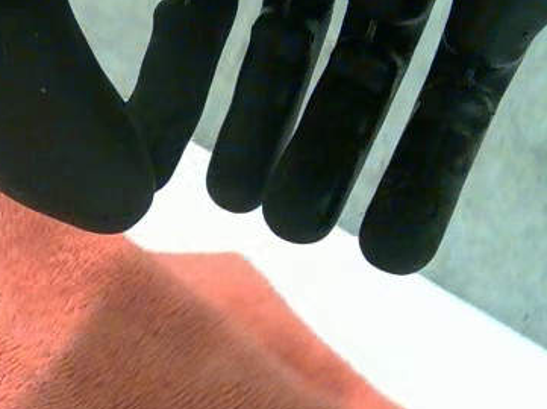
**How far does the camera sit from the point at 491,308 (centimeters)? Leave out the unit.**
61.3

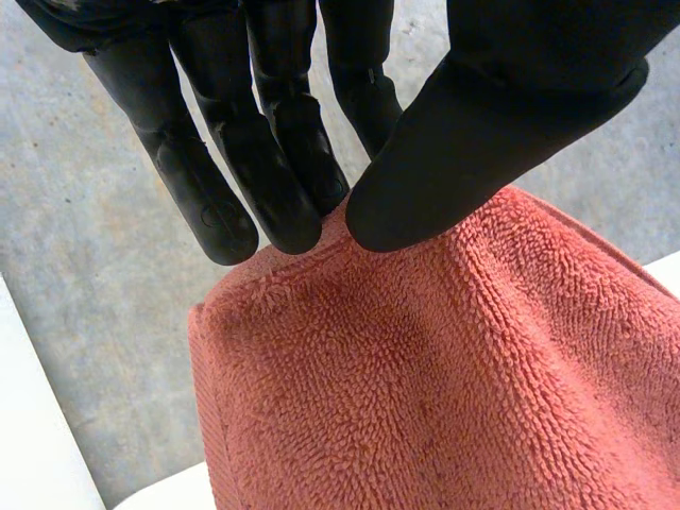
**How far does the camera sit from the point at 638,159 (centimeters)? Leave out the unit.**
82.2

